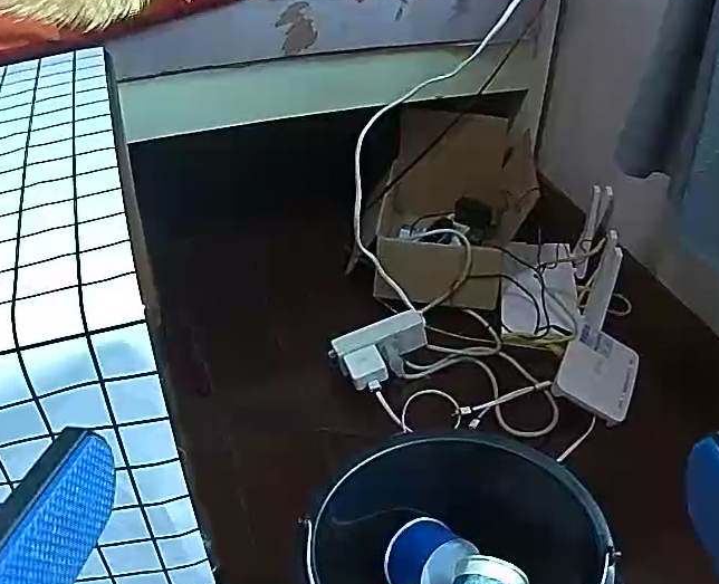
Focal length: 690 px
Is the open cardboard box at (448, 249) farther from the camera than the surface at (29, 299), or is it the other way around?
the open cardboard box at (448, 249)

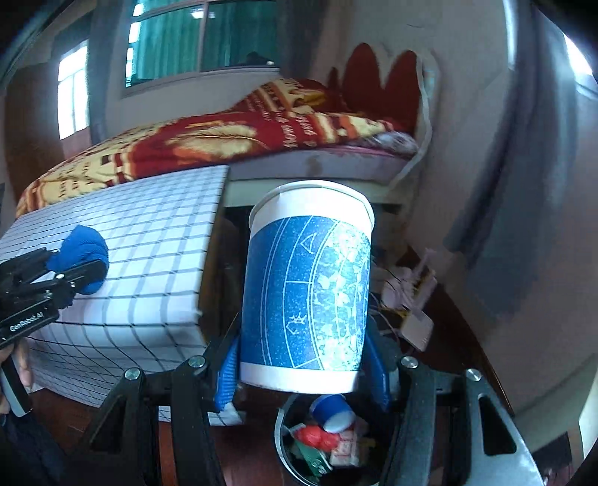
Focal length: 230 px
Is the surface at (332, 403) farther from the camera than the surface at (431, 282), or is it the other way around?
the surface at (431, 282)

